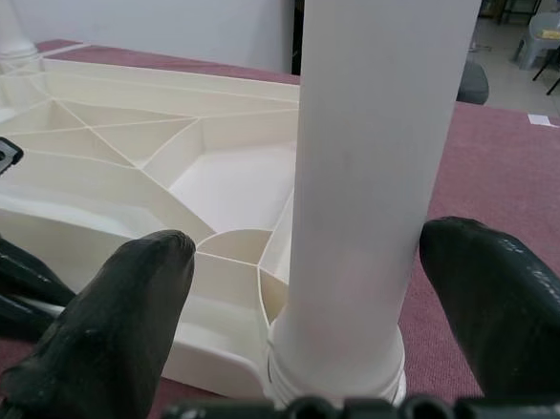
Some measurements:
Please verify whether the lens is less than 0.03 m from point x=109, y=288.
No.
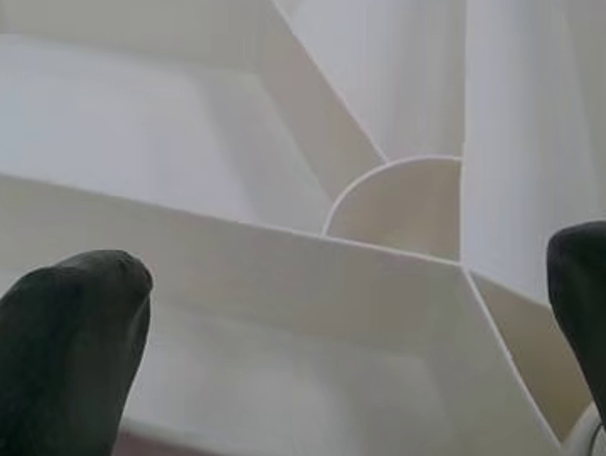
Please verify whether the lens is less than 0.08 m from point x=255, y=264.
No.
